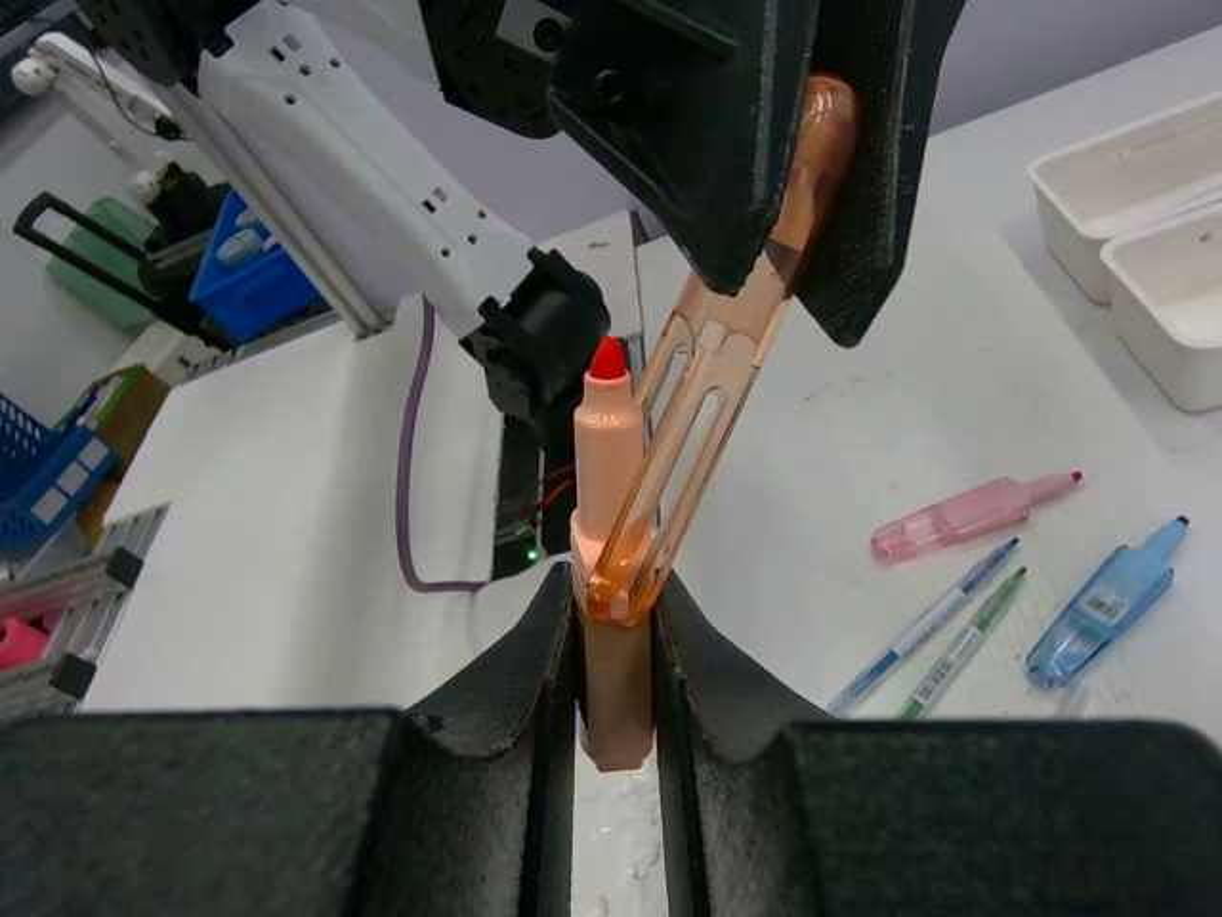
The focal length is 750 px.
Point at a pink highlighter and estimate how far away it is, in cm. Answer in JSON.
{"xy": [1003, 501], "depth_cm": 40.5}
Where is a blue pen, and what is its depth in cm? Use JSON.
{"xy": [1135, 577], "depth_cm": 35.3}
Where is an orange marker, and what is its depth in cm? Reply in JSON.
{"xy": [608, 421], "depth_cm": 11.0}
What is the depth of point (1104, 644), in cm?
34.4
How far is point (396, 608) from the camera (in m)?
0.539
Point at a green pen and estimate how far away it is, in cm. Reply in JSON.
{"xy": [957, 658], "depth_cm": 36.8}
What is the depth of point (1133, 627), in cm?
35.2
